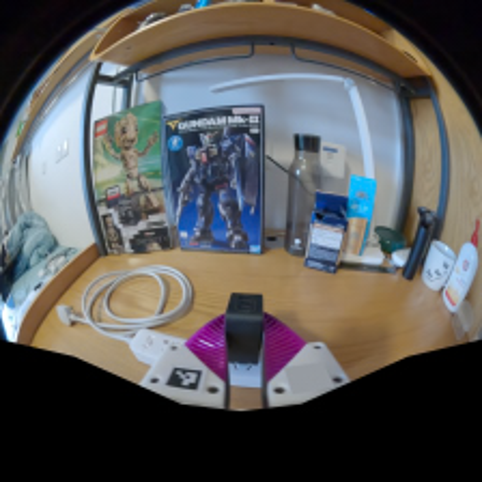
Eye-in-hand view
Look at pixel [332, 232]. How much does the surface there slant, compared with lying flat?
88°
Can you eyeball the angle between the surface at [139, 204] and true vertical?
5°
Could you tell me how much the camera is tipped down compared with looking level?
27°
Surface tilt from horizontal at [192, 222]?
87°
